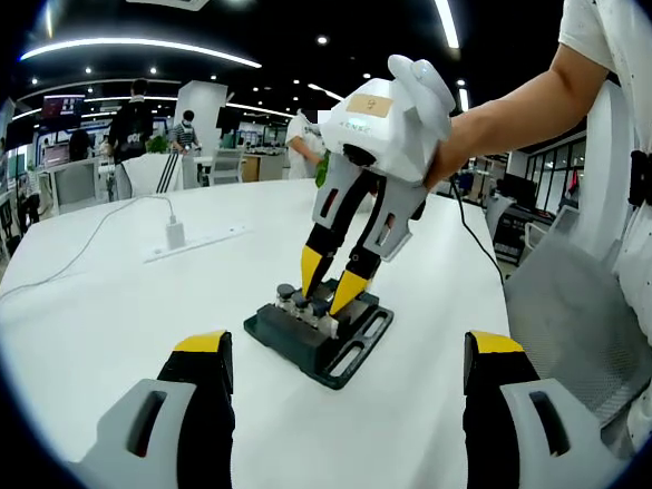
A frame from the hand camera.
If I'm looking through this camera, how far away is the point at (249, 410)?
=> ~0.160 m
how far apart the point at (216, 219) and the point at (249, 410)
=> ~0.550 m
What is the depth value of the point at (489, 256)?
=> ~0.538 m
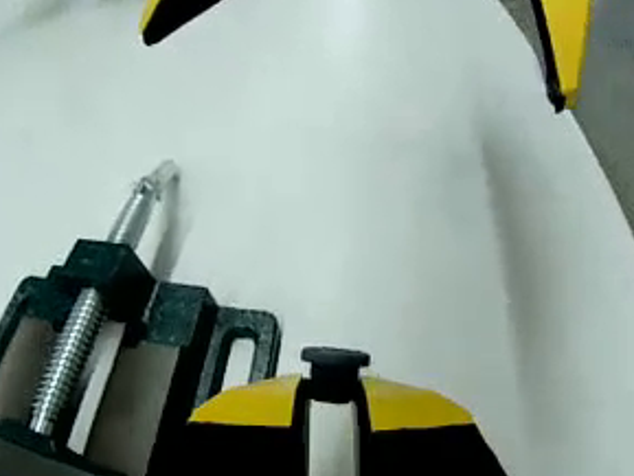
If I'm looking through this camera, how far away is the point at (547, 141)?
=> ~0.277 m
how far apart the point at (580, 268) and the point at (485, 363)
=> ~0.076 m
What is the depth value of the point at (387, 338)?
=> ~0.190 m
